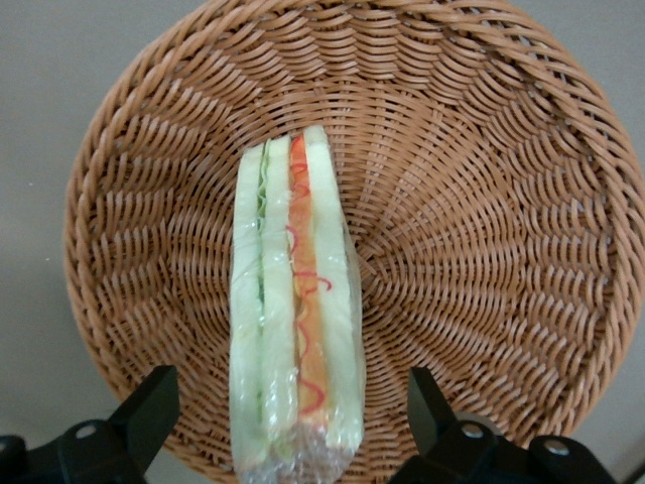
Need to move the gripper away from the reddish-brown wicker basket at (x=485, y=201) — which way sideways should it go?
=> left
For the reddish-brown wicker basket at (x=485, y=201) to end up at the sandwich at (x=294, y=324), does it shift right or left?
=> left
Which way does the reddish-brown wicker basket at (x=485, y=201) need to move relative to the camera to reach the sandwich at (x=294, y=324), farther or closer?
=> closer
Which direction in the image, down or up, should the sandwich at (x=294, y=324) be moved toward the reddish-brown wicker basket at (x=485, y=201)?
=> up
